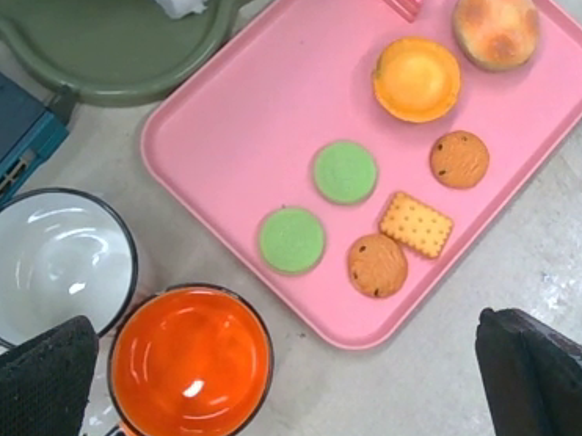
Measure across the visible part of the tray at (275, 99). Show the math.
Physical size ~ 22.1 cm
Opposite edges: (268, 7), (489, 219)
Size in pixels = sqrt((489 - 268)**2 + (219 - 7)**2) = 306 px
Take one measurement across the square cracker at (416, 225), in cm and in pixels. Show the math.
Physical size ~ 4.7 cm
Opposite edges: (387, 209), (446, 242)
Size in pixels = sqrt((446 - 387)**2 + (242 - 209)**2) = 68 px
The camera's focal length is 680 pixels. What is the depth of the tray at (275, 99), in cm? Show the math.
Depth = focal length * physical size / size in pixels = 680 * 22.1 / 306 = 49.1 cm
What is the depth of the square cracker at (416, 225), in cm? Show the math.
Depth = focal length * physical size / size in pixels = 680 * 4.7 / 68 = 47.0 cm
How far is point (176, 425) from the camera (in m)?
0.36
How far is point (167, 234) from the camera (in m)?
0.46
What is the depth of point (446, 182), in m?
0.48
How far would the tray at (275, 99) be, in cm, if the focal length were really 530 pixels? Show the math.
Depth = focal length * physical size / size in pixels = 530 * 22.1 / 306 = 38.3 cm
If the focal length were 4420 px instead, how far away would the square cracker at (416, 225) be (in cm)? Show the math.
Depth = focal length * physical size / size in pixels = 4420 * 4.7 / 68 = 305.5 cm
